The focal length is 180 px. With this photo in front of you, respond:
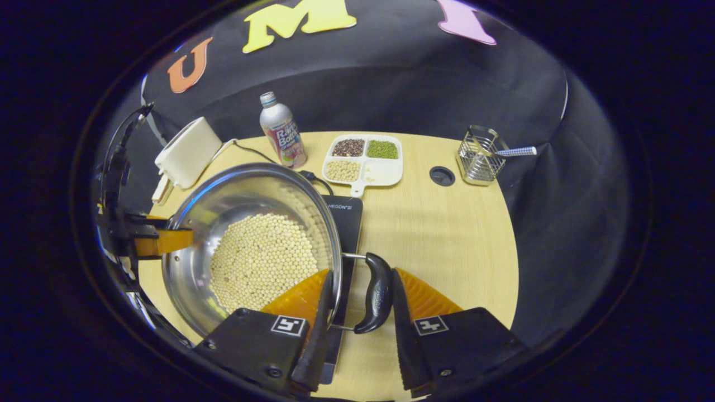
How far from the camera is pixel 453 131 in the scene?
1.525 feet

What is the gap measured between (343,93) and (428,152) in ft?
0.97

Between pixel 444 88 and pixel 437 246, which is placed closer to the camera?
pixel 437 246

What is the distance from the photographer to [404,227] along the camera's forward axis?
266mm

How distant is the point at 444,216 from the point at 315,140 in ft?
1.18

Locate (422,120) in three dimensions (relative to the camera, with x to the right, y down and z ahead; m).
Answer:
(0.187, -0.284, 0.457)

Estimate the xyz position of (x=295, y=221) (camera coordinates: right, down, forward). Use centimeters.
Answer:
(-7.7, 2.2, 21.2)

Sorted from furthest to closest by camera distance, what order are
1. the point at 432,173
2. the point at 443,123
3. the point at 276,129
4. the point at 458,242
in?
the point at 443,123
the point at 432,173
the point at 276,129
the point at 458,242

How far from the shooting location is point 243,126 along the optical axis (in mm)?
499

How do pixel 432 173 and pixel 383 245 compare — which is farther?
pixel 432 173

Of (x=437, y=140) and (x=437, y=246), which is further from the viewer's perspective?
(x=437, y=140)

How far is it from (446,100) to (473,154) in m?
0.25

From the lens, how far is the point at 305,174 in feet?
1.08

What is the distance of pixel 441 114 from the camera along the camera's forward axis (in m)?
0.42

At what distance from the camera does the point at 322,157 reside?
383 mm

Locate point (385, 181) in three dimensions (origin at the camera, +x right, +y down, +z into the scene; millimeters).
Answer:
(47, -47, 309)

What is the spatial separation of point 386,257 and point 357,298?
0.08 m

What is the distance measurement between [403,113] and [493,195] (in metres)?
0.35

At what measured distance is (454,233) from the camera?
0.25 m

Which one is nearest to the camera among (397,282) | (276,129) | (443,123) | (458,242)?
(397,282)

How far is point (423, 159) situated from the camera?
0.35 m

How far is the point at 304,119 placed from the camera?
0.49 m

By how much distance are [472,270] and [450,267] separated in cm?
4.0
